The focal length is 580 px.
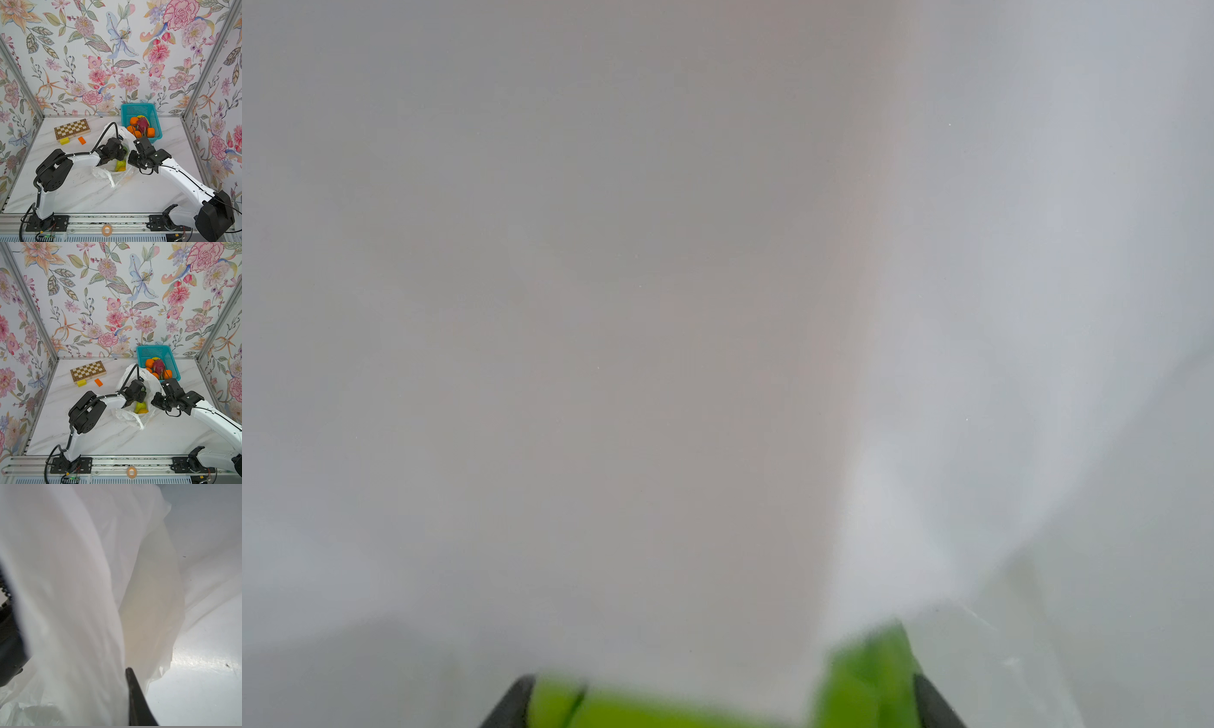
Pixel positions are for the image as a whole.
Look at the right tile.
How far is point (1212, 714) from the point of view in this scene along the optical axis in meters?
0.14

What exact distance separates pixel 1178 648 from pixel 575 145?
21.7 centimetres

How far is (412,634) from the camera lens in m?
0.13

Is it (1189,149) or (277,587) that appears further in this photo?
(1189,149)

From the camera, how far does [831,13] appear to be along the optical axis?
0.20 meters

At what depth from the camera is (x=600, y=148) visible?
0.19 meters

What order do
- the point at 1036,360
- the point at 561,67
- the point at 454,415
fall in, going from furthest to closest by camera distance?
1. the point at 561,67
2. the point at 1036,360
3. the point at 454,415

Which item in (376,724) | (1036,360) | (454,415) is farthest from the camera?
(1036,360)

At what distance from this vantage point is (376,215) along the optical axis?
0.571ft

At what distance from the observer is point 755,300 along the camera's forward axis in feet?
0.58

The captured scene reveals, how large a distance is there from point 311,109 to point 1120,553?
0.27 meters

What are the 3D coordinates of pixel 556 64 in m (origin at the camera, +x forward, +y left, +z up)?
(0.202, 0.059, 0.096)

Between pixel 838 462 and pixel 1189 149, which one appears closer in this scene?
pixel 838 462

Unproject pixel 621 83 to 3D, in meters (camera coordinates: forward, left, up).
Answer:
(0.200, 0.036, 0.089)

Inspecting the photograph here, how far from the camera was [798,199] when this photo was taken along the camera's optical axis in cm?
19.0

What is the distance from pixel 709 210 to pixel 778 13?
7.3cm

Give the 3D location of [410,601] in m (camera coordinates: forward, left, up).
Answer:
(0.135, 0.075, -0.053)

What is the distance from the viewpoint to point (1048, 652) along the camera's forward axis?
14.5 centimetres

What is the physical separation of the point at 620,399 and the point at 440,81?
0.398 feet

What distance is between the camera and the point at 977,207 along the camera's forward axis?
19.5cm

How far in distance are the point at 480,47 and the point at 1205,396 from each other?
25.7 cm

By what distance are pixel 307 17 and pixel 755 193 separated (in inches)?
6.47
